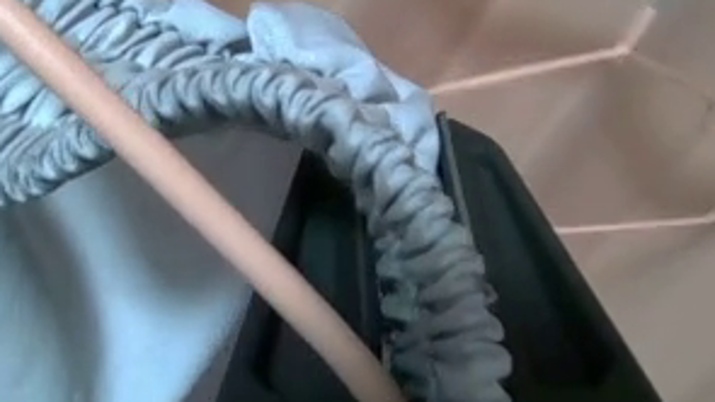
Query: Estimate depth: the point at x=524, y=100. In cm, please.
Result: approximately 55.8 cm
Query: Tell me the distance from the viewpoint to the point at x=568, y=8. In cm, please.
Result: approximately 51.8 cm
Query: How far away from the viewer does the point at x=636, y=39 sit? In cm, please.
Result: approximately 50.5 cm
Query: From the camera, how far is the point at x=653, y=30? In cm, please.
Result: approximately 49.7 cm
